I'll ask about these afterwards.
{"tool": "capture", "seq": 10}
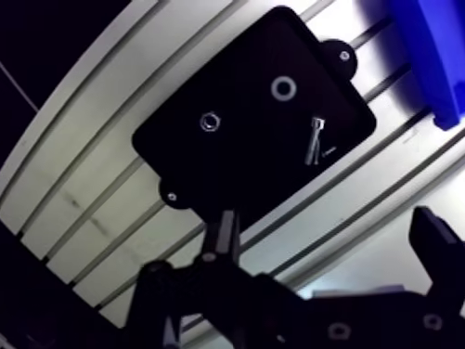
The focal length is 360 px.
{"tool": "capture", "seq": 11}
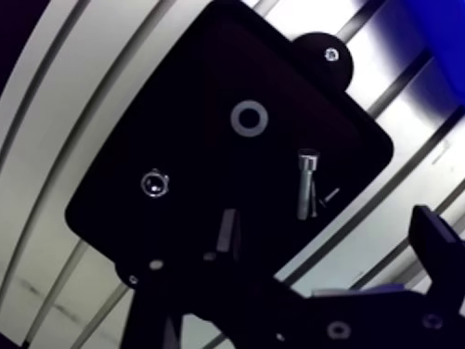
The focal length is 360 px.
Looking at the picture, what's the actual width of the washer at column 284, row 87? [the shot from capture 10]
2.3 centimeters
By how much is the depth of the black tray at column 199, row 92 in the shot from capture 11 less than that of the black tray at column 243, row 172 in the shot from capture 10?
13.9 centimeters
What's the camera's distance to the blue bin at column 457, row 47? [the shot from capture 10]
31.2 centimeters
